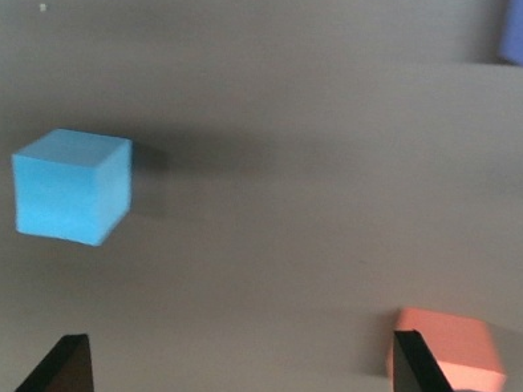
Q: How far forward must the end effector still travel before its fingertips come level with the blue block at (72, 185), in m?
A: about 0.183 metres
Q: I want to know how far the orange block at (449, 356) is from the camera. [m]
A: about 0.368 metres
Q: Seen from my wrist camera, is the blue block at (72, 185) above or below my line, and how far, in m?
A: 0.019 metres up
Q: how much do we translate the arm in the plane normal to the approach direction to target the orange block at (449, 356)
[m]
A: 0.137 metres to the right, 0.109 metres down
